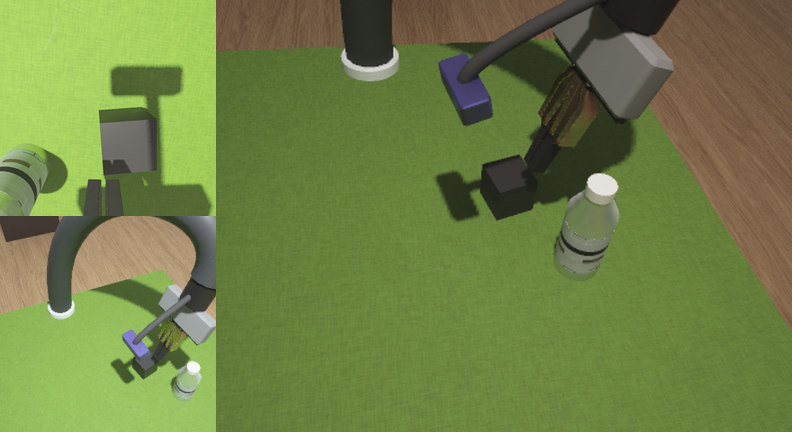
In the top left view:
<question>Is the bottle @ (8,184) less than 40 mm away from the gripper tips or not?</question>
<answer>no</answer>
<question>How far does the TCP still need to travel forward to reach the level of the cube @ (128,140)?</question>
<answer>Roughly 4 cm.</answer>
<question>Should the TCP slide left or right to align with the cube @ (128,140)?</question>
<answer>Right, no doubt.</answer>
